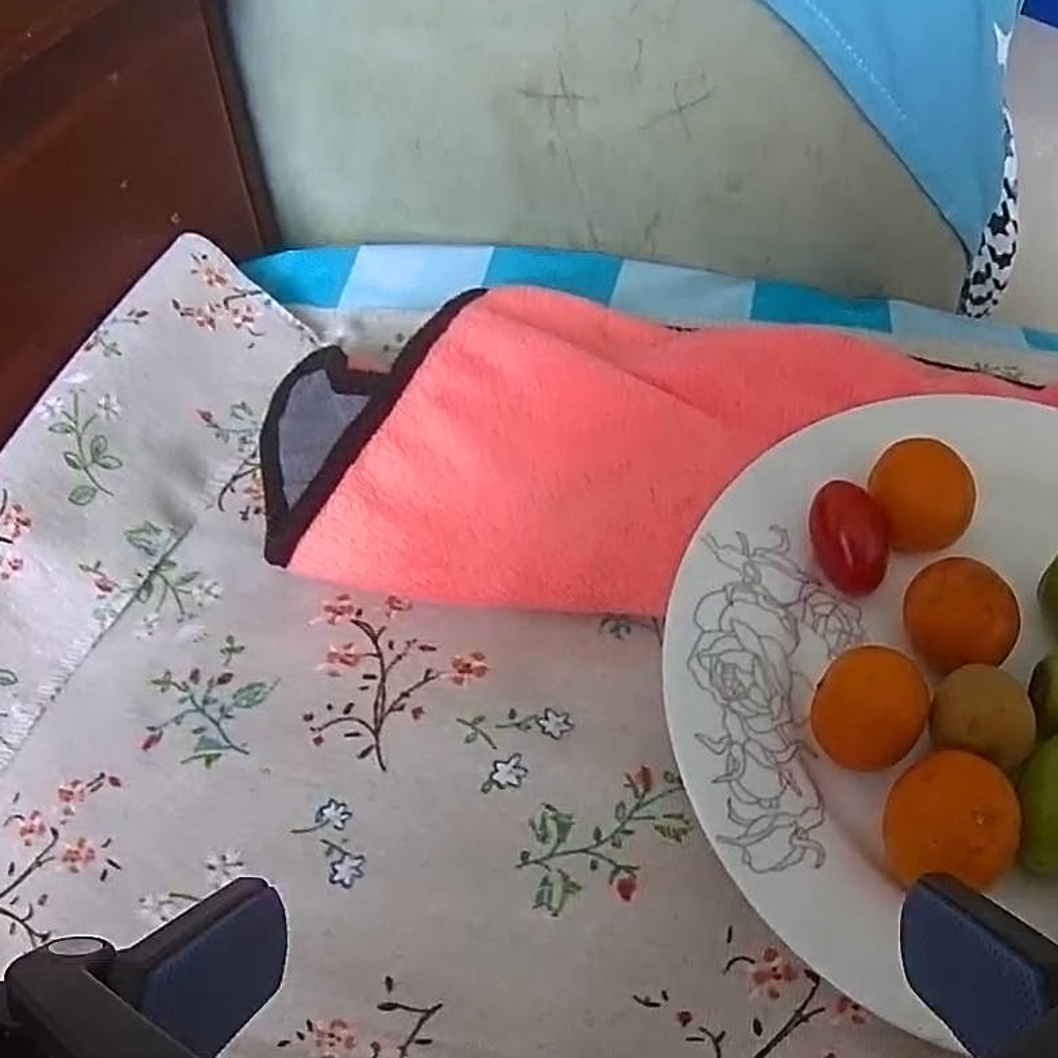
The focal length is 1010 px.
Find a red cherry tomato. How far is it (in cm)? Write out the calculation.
Pixel: (846, 525)
Opposite edges: (849, 482), (849, 594)
Span in pixels = 594 − 482 = 112 px
True span ≈ 3.0 cm
Depth = focal length × true span ÷ span in pixels = 1010 × 3.0 ÷ 112 = 27.1 cm
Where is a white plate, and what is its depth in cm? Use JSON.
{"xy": [756, 622], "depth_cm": 26.0}
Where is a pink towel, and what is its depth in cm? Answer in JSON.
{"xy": [545, 446], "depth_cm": 29.0}
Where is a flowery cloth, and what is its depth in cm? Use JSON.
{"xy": [96, 714], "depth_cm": 27.5}
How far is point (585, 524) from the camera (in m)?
0.280
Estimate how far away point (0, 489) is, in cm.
28.0
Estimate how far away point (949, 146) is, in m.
0.325
